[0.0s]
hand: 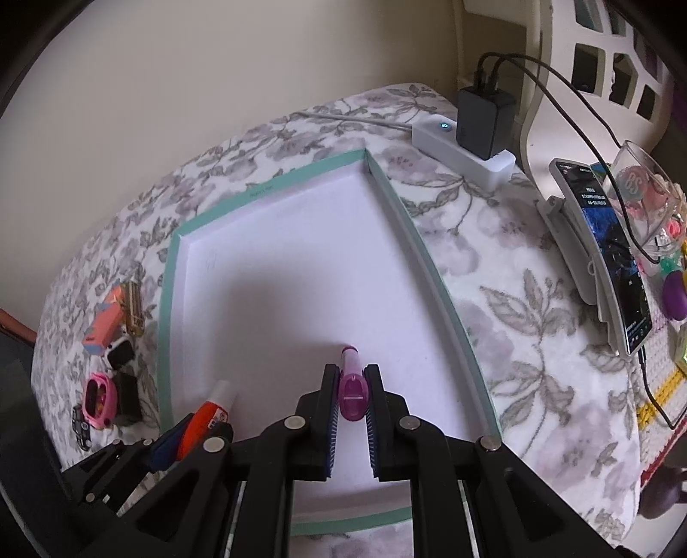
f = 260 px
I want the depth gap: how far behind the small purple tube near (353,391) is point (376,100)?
225mm
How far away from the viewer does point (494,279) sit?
181mm
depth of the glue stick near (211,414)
157mm
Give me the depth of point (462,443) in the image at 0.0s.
72mm
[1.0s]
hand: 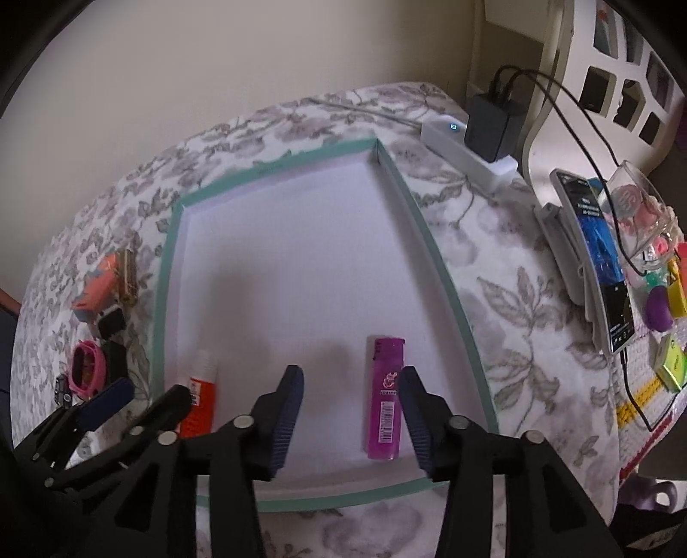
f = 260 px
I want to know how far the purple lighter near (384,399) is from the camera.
156mm
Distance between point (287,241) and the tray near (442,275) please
133mm
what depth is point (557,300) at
176mm
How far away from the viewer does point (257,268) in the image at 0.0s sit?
228mm
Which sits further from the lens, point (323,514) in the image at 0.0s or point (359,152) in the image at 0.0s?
point (359,152) in the image at 0.0s
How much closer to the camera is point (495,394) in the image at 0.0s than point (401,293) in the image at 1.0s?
45mm
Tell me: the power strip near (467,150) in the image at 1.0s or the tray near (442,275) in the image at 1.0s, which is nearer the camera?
the tray
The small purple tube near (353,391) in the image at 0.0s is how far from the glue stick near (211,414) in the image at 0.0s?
120mm
